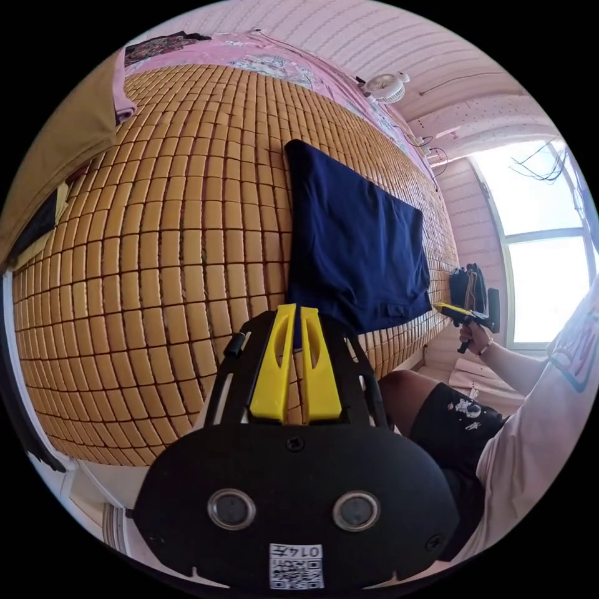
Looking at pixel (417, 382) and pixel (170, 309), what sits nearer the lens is pixel (170, 309).
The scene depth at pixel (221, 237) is 0.165 m.
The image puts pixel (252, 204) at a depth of 0.185 m.
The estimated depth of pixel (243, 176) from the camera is 0.179 m.
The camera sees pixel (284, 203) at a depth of 0.209 m.
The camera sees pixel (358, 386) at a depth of 0.069 m.
